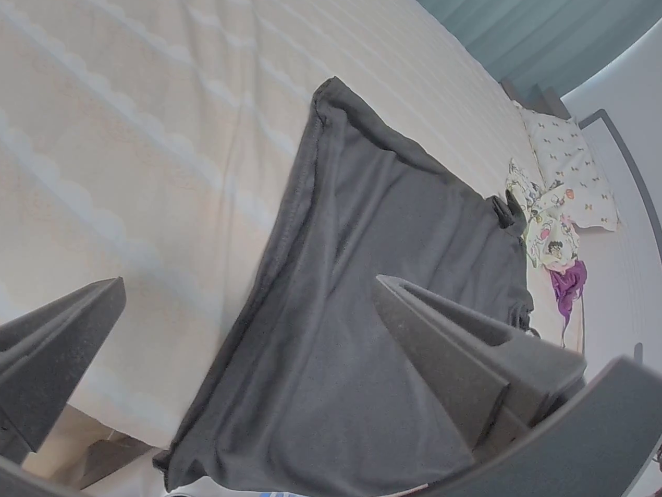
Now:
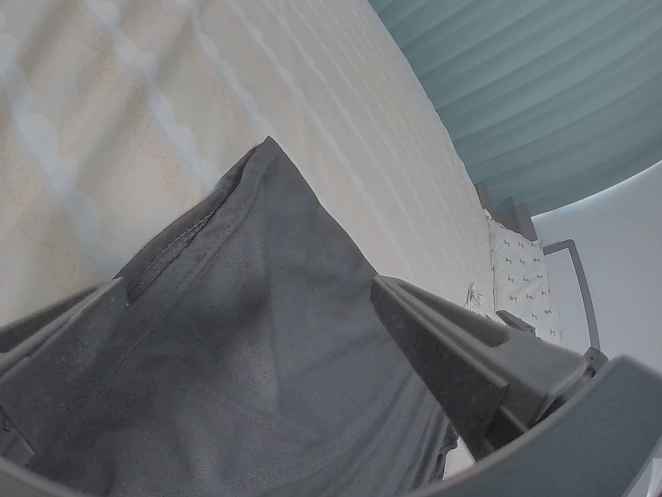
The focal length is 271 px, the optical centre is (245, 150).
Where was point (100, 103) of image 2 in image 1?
[241, 69]
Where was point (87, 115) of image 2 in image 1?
[238, 76]
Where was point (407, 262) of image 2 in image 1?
[443, 136]
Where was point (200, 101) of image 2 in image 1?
[282, 57]
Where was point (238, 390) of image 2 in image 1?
[363, 199]
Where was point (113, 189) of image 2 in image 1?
[267, 108]
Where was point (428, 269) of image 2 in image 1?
[463, 143]
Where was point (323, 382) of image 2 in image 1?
[408, 200]
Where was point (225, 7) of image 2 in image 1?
out of view
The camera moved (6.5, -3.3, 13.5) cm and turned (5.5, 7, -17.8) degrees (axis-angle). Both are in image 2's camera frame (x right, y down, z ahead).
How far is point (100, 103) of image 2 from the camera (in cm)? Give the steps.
Match in image 1: (241, 69)
Lens distortion: too large to triangulate
Estimated depth ≈ 14.0 cm
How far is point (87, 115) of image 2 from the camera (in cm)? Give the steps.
Match in image 1: (238, 76)
Lens distortion: too large to triangulate
Estimated depth ≈ 13.3 cm
